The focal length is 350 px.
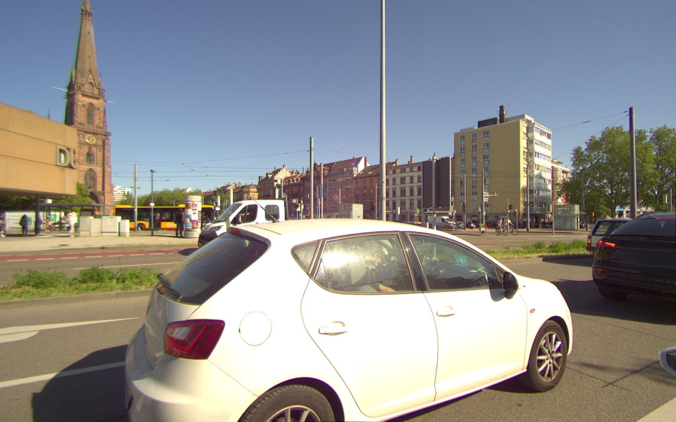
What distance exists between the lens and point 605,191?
7027cm

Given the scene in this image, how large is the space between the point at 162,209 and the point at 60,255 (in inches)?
1252

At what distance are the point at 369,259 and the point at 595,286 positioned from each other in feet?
17.6

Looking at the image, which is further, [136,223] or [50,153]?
[136,223]

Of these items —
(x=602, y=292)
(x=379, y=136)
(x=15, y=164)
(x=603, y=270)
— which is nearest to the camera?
(x=603, y=270)

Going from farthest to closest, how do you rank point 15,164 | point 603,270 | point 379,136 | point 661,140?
point 661,140, point 15,164, point 379,136, point 603,270

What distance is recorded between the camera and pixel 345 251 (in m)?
3.09

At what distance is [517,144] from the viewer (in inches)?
2982

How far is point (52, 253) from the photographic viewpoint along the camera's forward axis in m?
12.6

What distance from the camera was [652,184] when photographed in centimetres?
6808

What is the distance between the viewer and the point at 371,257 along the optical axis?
3656 millimetres

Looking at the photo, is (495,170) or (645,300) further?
(495,170)

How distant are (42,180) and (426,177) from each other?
80.7 feet

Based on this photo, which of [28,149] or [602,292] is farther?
[28,149]

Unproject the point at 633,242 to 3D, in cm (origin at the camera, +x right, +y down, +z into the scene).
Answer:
(472, 45, 559)

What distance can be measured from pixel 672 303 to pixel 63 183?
1224 inches

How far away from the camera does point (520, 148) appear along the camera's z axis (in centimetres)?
7666

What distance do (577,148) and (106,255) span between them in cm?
8939

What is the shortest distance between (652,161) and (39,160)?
9714 centimetres

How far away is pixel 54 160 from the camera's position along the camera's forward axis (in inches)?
916

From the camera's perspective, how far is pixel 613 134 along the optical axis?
70757mm

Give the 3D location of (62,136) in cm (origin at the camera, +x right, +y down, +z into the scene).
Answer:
(-1922, -513, 2394)

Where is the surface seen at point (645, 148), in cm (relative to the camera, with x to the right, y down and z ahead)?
(5626, -1159, 6390)
